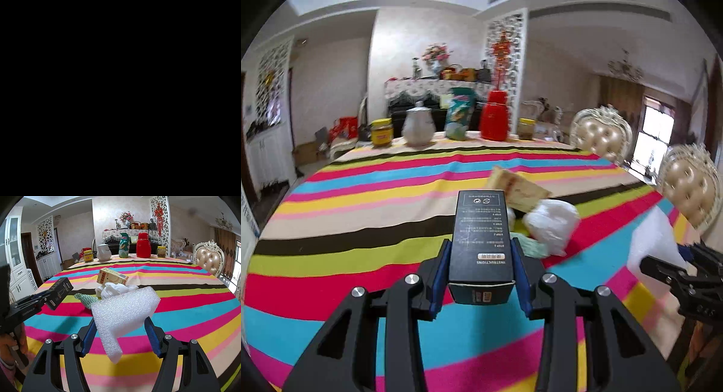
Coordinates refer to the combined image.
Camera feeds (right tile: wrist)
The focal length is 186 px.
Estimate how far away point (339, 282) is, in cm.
16.0
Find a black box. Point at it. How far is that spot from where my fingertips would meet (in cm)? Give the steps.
Where the fingertips would meet: at (481, 246), depth: about 13.1 cm
Black box: at (481, 241), depth: about 11.3 cm
Ahead = object depth - fingertip depth = 11.3 - 13.1 = -1.8 cm
Right of the fingertips: about 0.0 cm
Down from the fingertips: about -0.8 cm
Straight-line distance = sqrt(ahead^2 + right^2 + down^2) = sqrt((-1.8)^2 + 0.0^2 + (-0.8)^2) = 2.0 cm
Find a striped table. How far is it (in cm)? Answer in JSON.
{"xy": [361, 211], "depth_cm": 28.6}
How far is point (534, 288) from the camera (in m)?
0.07
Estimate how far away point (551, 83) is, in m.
3.42
